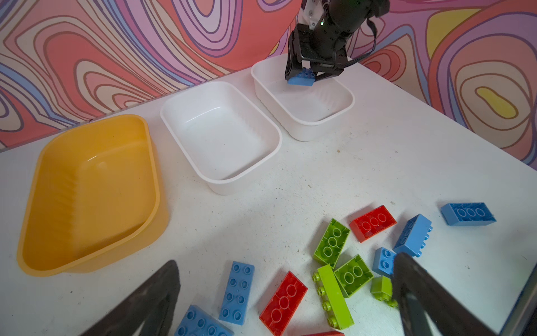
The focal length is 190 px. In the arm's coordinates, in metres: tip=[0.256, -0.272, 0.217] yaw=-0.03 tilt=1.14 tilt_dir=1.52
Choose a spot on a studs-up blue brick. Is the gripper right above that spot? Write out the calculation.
Studs-up blue brick: at (241, 273)
Where the gripper would land: (262, 306)
Gap right in the image ≈ -0.030 m
Gap up in the image ≈ 0.033 m
Image right, in the arm's axes = (cos(yaw), sin(yaw)) = (cos(-0.03), sin(-0.03)) = (1.000, -0.030)
Image up, in the arm's axes = (-sin(yaw), cos(yaw)) = (0.030, 1.000)
Move = gap right · image right + gap up · image up = -0.030 · (1.000, -0.030) + 0.033 · (0.030, 1.000) = (-0.029, 0.034) m
New position = tip + move = (0.256, -0.272) + (-0.029, 0.034) = (0.227, -0.238) m
Distance to move = √((-0.029)² + 0.034²) = 0.045 m
Lined up (within 0.02 m)? 0.045 ≥ 0.02, so no
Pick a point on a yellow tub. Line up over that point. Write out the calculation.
Yellow tub: at (96, 215)
Where the gripper would land: (262, 306)
Gap right in the image ≈ -0.284 m
Gap up in the image ≈ 0.121 m
Image right, in the arm's axes = (cos(yaw), sin(yaw)) = (cos(-0.03), sin(-0.03)) = (1.000, -0.030)
Image up, in the arm's axes = (-sin(yaw), cos(yaw)) = (0.030, 1.000)
Move = gap right · image right + gap up · image up = -0.284 · (1.000, -0.030) + 0.121 · (0.030, 1.000) = (-0.280, 0.130) m
New position = tip + move = (0.256, -0.272) + (-0.280, 0.130) = (-0.024, -0.142) m
Distance to move = √((-0.280)² + 0.130²) = 0.309 m
Lined up to begin with (within 0.02 m)? 0.309 ≥ 0.02, so no
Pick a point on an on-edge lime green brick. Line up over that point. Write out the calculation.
On-edge lime green brick: at (340, 319)
Where the gripper would land: (262, 306)
Gap right in the image ≈ 0.092 m
Gap up in the image ≈ -0.014 m
Image right, in the arm's axes = (cos(yaw), sin(yaw)) = (cos(-0.03), sin(-0.03)) = (1.000, -0.030)
Image up, in the arm's axes = (-sin(yaw), cos(yaw)) = (0.030, 1.000)
Move = gap right · image right + gap up · image up = 0.092 · (1.000, -0.030) + (-0.014) · (0.030, 1.000) = (0.092, -0.017) m
New position = tip + move = (0.256, -0.272) + (0.092, -0.017) = (0.348, -0.289) m
Distance to move = √(0.092² + (-0.017)²) = 0.094 m
Lined up to begin with (within 0.02 m)? 0.094 ≥ 0.02, so no
